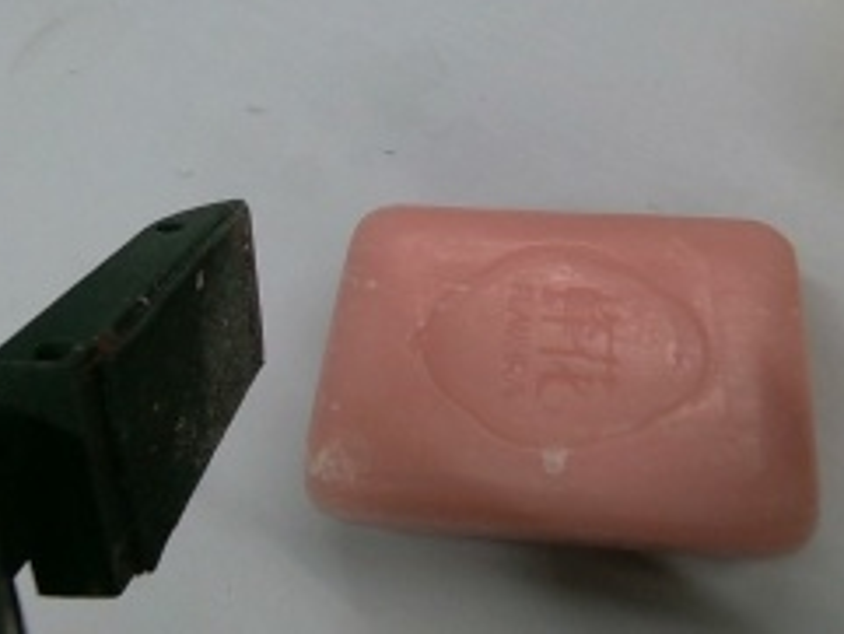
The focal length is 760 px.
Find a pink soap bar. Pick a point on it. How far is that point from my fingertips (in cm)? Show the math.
Where the fingertips would meet: at (562, 271), depth ≈ 11.2 cm
Pink soap bar: at (562, 397), depth ≈ 11.4 cm
Ahead = object depth - fingertip depth = 11.4 - 11.2 = 0.2 cm
Right of the fingertips ≈ 0.0 cm
Down from the fingertips ≈ 1.9 cm
Total distance = sqrt(ahead^2 + right^2 + down^2) = sqrt(0.2^2 + 0.0^2 + 1.9^2) = 1.9 cm
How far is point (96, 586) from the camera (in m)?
0.07
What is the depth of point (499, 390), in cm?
11.5
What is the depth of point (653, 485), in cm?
10.8
